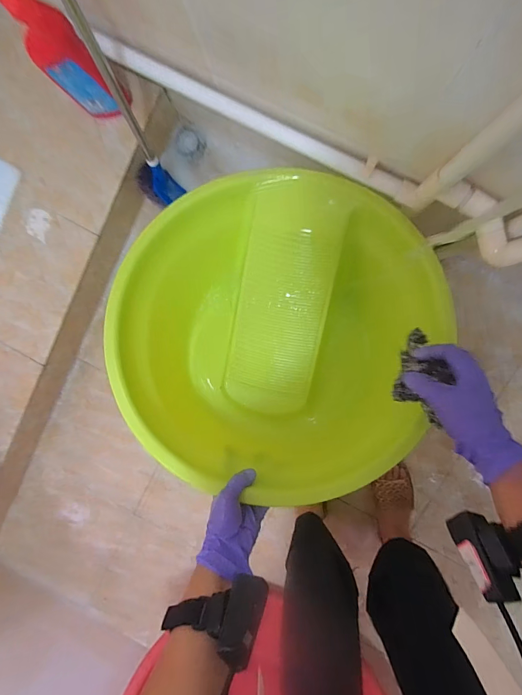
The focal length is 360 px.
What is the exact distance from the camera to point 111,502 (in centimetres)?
88.0

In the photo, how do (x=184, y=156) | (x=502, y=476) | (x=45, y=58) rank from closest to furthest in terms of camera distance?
(x=502, y=476)
(x=45, y=58)
(x=184, y=156)

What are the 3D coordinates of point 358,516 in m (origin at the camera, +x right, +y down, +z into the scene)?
(0.226, 0.395, 0.829)

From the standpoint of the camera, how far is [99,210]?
691 mm

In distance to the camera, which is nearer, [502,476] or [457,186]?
[502,476]

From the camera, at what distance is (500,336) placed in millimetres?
742

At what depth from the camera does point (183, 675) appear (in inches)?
11.81

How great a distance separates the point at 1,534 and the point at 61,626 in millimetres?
267

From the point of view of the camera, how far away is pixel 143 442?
480 mm

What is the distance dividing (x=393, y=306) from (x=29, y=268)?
27.66 inches

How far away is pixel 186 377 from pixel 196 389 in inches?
1.17

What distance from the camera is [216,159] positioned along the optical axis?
2.487 feet

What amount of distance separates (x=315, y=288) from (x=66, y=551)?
89.5cm

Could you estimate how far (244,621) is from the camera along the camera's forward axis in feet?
1.07

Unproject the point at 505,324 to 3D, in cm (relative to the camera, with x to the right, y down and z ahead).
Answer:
(50.6, -4.7, 73.6)

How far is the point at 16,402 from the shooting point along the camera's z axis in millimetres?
758

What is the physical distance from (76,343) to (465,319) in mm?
853

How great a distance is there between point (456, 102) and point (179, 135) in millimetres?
589

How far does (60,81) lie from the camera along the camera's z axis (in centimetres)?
55.2

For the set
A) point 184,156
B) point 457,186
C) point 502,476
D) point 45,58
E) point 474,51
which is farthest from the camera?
point 184,156

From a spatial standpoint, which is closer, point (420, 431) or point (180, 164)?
point (420, 431)

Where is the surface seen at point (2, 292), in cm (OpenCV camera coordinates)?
(-53.4, -11.3, 73.4)
